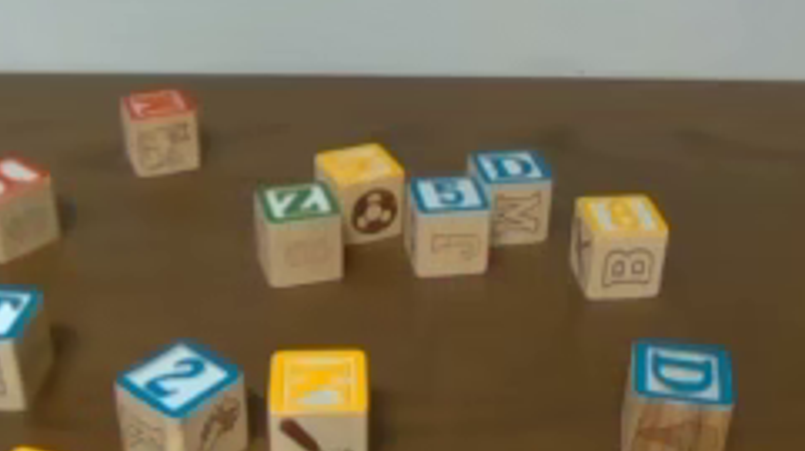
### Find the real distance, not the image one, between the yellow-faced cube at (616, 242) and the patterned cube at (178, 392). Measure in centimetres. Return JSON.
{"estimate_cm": 18.5}

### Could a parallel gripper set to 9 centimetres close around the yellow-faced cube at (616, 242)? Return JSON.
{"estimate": true}

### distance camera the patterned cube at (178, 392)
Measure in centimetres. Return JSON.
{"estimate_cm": 33.4}

